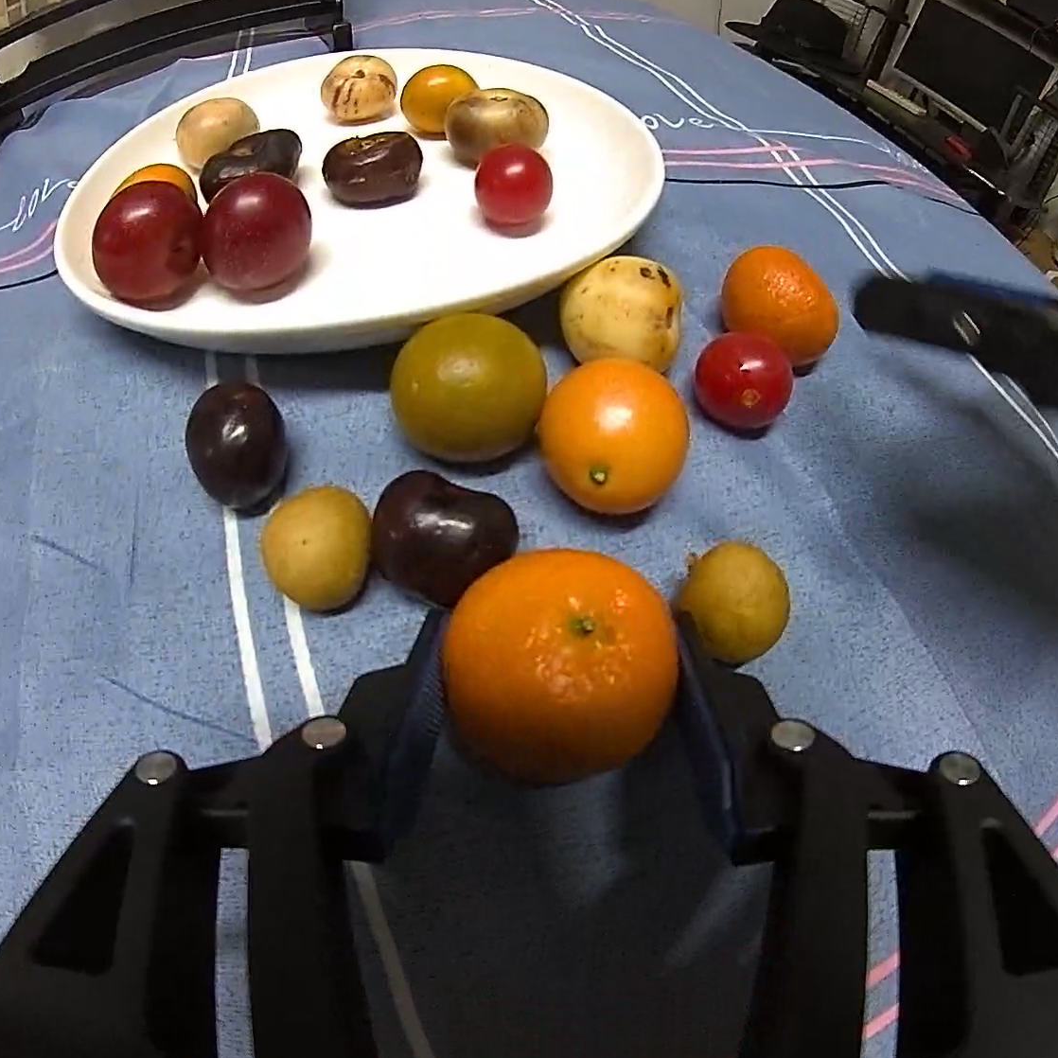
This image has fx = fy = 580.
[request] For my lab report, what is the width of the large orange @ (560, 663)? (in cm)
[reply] ~4.2 centimetres.
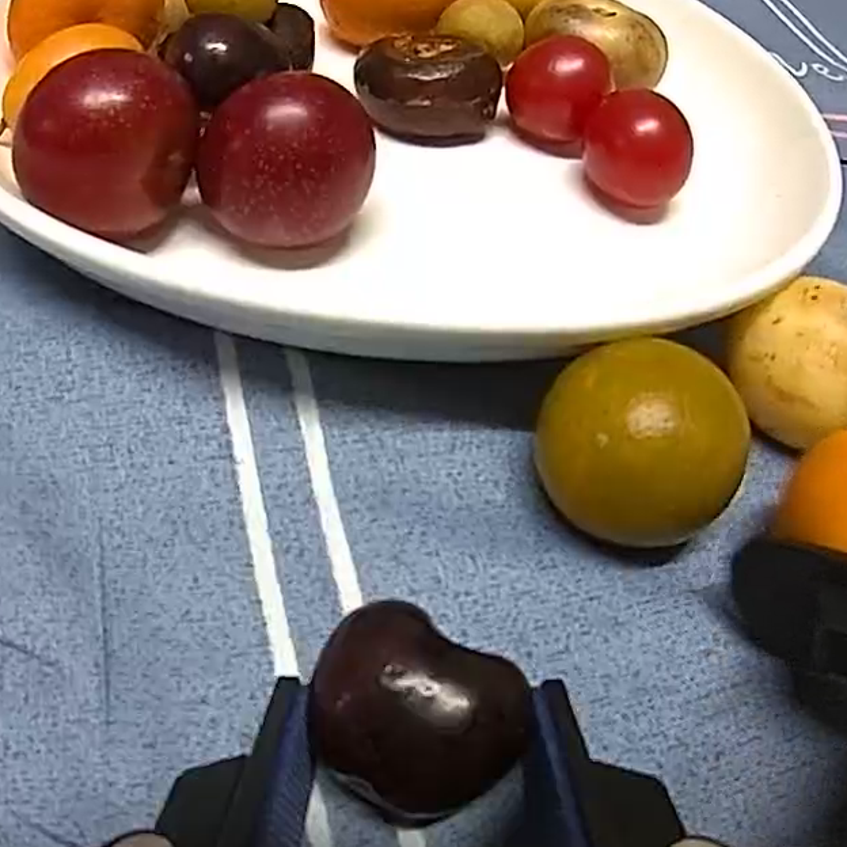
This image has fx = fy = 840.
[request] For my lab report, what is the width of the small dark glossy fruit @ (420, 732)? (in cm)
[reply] ~3.1 centimetres.
